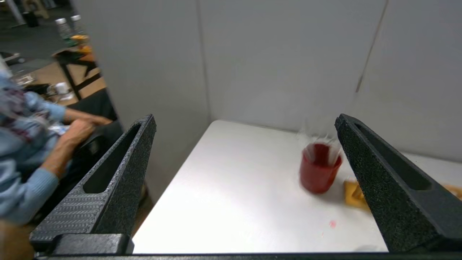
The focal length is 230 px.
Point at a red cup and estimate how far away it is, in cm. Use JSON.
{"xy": [318, 173], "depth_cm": 47.4}
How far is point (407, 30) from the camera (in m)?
0.461
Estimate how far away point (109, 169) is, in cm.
8.7
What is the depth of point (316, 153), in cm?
52.8
